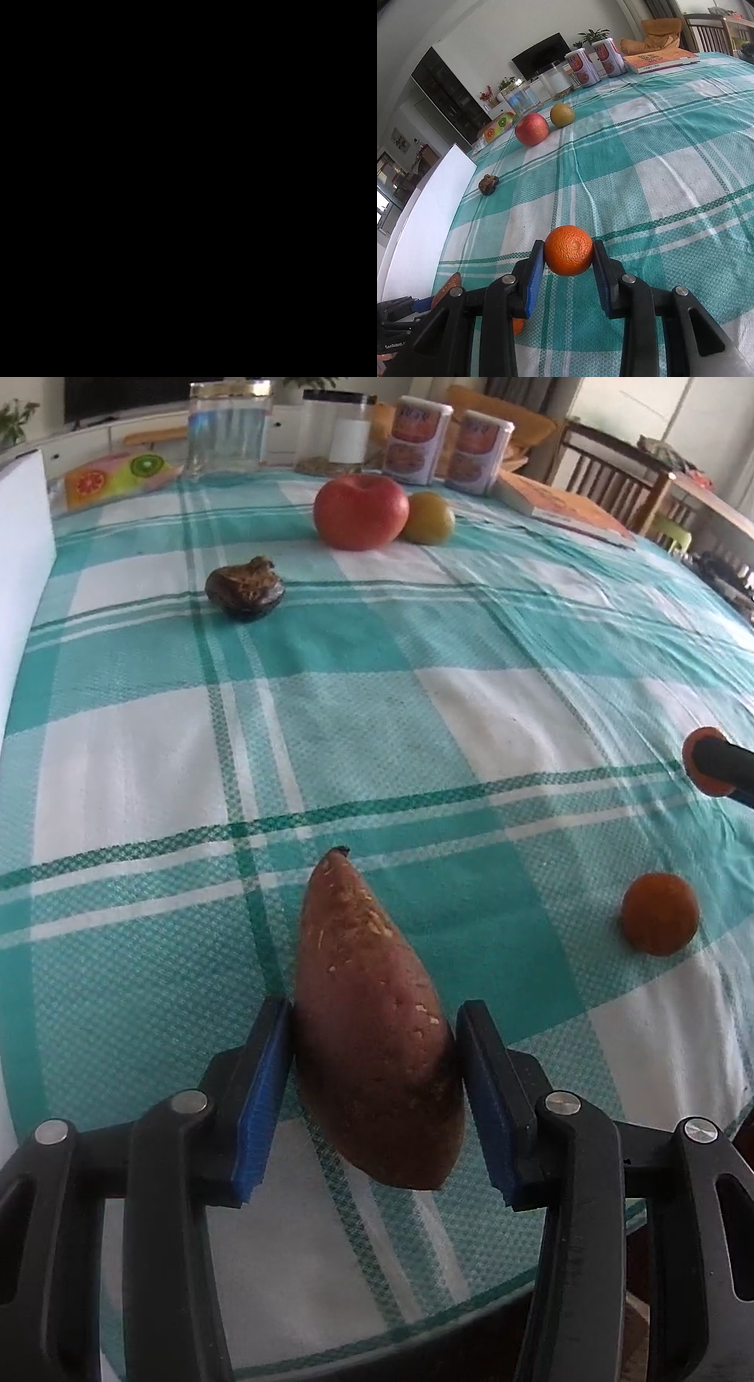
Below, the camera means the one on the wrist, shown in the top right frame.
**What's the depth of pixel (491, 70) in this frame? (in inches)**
92.6 inches

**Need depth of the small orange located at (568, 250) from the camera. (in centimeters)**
10.5 centimeters

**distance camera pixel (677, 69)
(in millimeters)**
304 millimeters

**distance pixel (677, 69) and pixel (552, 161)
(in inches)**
15.5 inches

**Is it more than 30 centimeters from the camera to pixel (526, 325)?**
no

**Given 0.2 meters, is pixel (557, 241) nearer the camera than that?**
yes

